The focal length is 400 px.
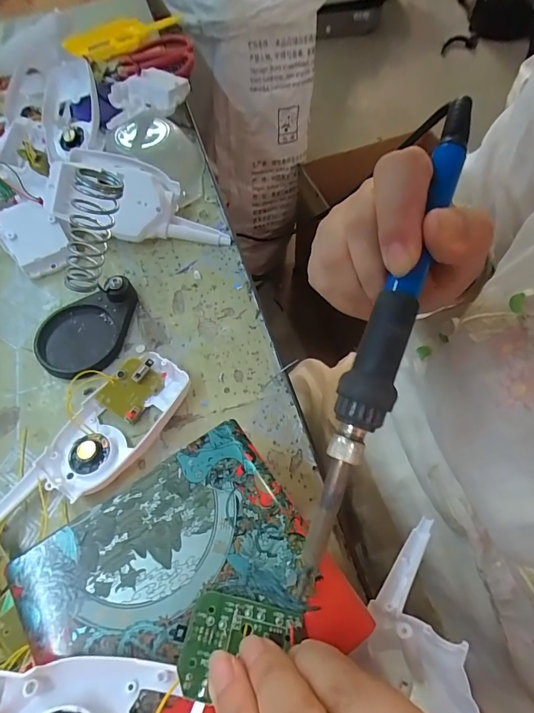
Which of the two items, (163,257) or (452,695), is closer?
(452,695)

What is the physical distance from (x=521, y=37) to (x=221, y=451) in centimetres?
250.0

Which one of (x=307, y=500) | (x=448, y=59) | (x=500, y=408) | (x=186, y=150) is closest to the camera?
(x=500, y=408)

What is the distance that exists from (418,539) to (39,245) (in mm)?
379

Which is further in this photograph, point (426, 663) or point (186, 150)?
point (186, 150)

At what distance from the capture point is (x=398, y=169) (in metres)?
0.151

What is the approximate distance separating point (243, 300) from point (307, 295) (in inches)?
33.92

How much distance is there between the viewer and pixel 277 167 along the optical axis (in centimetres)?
91.3

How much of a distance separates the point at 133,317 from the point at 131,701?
26.1 cm

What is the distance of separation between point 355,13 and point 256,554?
2.211m

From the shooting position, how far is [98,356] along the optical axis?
1.041 feet

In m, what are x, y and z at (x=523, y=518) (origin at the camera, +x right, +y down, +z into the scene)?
(0.132, 0.083, 0.207)

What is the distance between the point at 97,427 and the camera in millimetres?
291

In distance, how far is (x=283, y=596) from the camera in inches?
6.42

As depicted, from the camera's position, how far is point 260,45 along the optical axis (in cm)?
74.1

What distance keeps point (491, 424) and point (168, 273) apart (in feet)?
0.919

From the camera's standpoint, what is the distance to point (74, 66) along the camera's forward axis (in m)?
0.423

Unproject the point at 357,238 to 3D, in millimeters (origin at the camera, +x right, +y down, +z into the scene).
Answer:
(36, -47, 161)

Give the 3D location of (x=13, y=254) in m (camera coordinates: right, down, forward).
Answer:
(-0.229, -0.092, 0.364)

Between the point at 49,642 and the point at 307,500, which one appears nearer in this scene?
the point at 49,642

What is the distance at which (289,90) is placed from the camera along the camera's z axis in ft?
2.650

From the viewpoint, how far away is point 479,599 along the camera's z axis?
0.877ft

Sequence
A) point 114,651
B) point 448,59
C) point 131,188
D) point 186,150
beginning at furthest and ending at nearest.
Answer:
point 448,59, point 186,150, point 131,188, point 114,651
